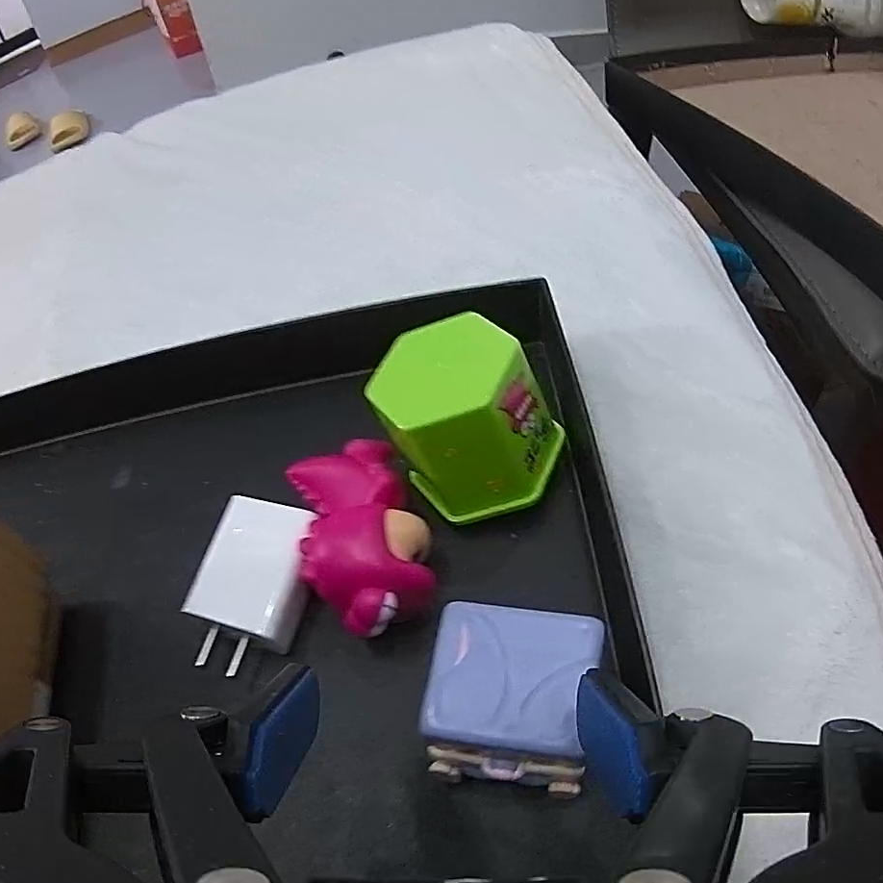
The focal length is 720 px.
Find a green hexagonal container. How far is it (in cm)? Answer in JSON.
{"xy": [464, 416], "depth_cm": 21.0}
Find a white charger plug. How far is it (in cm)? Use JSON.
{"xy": [247, 586], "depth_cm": 22.8}
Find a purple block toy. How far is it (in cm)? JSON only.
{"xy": [508, 693], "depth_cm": 17.7}
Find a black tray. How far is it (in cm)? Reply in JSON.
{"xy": [521, 556], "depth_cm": 24.1}
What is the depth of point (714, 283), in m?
0.301
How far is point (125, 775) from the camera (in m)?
0.083
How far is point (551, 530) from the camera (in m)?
0.244
